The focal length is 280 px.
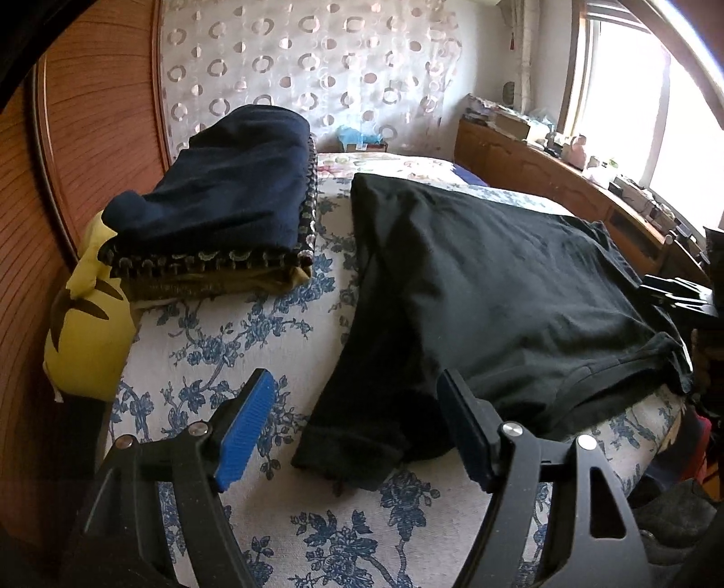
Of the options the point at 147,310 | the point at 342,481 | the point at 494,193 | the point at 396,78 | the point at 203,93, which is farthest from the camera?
the point at 396,78

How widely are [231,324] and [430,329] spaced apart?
126mm

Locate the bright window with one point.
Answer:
(634,90)

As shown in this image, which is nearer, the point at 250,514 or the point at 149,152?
the point at 250,514

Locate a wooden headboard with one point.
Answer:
(91,149)

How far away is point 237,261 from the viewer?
0.543ft

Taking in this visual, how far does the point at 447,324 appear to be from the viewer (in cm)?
16.0

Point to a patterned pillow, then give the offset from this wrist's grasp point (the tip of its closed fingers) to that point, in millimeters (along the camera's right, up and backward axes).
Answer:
[218,267], offset (-89, 59, -36)

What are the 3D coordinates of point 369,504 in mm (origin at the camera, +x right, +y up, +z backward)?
(6, -92, -105)

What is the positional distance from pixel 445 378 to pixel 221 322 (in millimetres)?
145

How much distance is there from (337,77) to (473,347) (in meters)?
2.028

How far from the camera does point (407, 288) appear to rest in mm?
179

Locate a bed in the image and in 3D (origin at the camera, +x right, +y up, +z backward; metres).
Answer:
[254,344], at (-0.062, -0.024, -0.163)

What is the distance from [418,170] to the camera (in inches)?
48.29

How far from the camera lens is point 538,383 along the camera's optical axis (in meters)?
0.138

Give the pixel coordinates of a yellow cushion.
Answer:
(86,335)

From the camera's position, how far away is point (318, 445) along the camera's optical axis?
12.0 cm

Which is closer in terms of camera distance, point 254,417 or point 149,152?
point 254,417

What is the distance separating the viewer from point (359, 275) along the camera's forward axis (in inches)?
8.31

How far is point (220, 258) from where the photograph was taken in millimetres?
161

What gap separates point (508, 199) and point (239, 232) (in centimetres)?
42.1

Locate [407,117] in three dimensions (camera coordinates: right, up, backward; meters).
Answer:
(0.389, 1.395, -1.717)
